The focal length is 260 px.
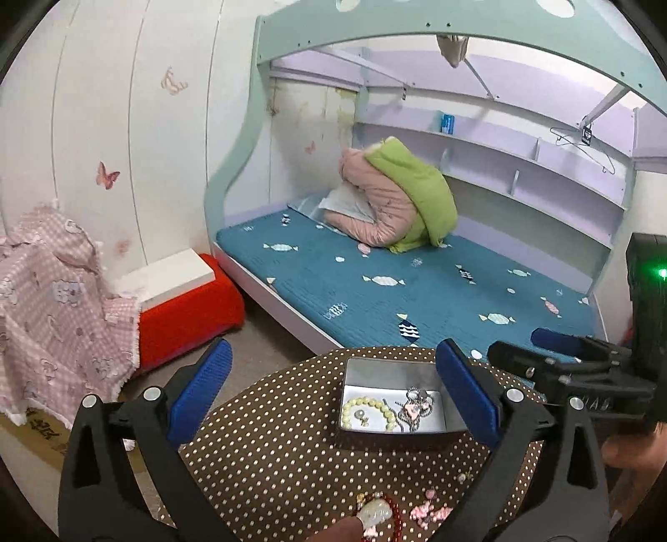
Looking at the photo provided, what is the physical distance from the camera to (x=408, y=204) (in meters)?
1.172

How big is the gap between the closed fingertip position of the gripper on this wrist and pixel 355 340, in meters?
0.664

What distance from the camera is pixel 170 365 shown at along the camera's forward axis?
3.302ft

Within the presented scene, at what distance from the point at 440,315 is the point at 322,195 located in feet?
3.829

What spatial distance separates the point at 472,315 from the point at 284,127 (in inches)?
54.79

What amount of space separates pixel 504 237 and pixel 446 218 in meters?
0.485

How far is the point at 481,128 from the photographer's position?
3.880ft

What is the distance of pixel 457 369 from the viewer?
0.086 meters

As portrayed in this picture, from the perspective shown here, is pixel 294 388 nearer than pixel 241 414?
No

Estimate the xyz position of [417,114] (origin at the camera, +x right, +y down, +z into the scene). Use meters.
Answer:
(0.554, -1.028, 1.416)

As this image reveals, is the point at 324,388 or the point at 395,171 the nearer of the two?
the point at 324,388

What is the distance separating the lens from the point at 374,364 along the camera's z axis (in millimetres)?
285

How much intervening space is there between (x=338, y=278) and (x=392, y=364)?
76.4cm

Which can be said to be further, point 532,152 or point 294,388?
point 532,152

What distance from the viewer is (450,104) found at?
126.0 centimetres

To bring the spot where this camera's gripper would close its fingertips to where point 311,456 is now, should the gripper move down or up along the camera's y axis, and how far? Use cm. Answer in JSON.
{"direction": "down", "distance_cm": 17.7}

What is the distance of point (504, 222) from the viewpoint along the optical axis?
4.267ft

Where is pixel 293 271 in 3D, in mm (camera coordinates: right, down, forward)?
(-168, 12, 1058)

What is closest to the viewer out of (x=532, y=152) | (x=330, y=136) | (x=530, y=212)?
(x=532, y=152)

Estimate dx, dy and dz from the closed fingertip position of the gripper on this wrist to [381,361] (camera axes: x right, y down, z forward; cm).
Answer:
(5.5, 7.4, 15.1)

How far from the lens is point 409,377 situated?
0.294 metres

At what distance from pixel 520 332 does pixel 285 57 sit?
69.09 inches

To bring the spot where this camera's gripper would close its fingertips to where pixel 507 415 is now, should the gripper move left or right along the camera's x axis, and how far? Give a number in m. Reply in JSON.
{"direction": "right", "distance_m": 0.054}

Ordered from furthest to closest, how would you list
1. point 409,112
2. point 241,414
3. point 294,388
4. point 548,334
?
point 409,112 → point 294,388 → point 241,414 → point 548,334

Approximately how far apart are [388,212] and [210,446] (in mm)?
1162

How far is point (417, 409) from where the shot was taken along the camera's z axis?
0.283 metres

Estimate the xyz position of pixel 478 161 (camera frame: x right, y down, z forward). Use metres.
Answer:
(0.863, -0.638, 1.251)
